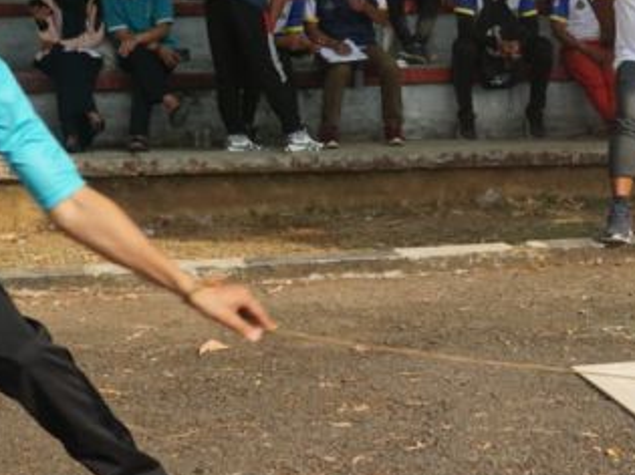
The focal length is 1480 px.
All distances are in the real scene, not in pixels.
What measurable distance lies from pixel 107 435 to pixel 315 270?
150 inches

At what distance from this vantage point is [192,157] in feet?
33.0

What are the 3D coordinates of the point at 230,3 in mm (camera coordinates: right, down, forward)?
(-609, -1666, 10621)

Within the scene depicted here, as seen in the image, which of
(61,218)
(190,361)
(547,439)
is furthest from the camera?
(190,361)

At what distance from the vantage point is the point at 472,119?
37.4 ft

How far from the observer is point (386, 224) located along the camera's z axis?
32.1ft

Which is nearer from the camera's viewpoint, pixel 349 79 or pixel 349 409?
pixel 349 409

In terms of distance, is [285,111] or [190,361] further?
[285,111]

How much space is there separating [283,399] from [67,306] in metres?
2.09

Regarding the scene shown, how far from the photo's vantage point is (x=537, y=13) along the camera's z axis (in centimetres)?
1166

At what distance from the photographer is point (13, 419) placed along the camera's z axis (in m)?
5.42

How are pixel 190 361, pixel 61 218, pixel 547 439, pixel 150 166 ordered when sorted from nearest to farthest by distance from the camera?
pixel 61 218 < pixel 547 439 < pixel 190 361 < pixel 150 166

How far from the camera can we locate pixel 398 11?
1212 centimetres

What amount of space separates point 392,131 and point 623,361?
5.40 m

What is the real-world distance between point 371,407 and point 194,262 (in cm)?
273

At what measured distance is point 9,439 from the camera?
17.0ft

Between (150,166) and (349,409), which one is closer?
(349,409)

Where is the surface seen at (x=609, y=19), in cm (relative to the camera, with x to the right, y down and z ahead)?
(201, -151, 1003)

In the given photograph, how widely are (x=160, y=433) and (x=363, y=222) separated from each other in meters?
4.79

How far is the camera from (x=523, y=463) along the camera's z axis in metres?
4.68

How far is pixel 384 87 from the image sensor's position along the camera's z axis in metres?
11.1

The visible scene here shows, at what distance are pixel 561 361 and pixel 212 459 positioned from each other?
5.47 feet

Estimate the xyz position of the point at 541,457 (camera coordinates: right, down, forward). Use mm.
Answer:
(711, 703, 4722)
